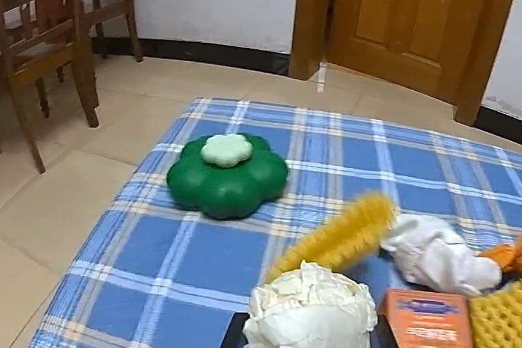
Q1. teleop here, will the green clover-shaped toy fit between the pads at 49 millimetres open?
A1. nope

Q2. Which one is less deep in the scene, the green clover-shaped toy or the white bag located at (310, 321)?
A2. the white bag

